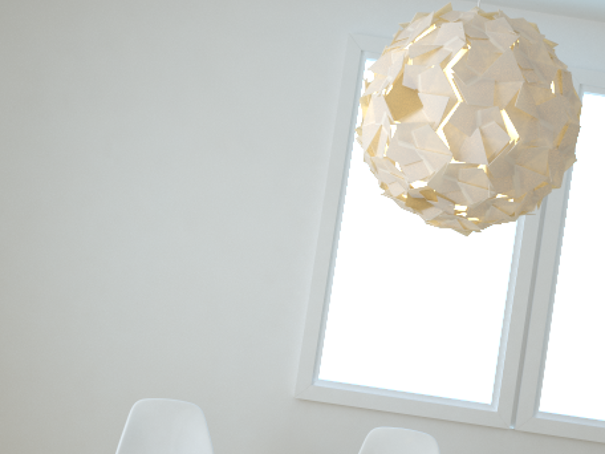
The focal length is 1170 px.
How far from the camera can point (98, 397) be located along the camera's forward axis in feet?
16.5

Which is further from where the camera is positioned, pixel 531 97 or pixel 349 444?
pixel 349 444

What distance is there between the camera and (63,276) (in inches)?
200

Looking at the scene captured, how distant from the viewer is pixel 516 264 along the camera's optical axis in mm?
4995

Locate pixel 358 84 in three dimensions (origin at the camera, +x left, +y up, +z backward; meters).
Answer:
(-0.24, 0.61, -5.06)

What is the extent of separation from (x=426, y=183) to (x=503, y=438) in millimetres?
2199

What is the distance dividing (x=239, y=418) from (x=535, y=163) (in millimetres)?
2330

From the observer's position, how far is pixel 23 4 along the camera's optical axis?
5.15m

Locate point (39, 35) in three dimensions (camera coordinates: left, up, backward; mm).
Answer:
(1124, 820, -5139)

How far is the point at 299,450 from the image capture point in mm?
5004

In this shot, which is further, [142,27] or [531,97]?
[142,27]

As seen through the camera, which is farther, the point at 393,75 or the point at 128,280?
the point at 128,280

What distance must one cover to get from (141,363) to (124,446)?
96cm

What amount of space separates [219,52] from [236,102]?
9.0 inches

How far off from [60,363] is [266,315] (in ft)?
2.93

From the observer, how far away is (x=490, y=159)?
3.06m

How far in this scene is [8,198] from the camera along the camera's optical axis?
16.7 feet

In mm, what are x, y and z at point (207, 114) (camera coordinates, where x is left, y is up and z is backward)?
(405, 481, -5098)

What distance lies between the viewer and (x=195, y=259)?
5.06 metres

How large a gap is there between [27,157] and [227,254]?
0.95 meters

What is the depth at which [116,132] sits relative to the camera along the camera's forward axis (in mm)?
5107
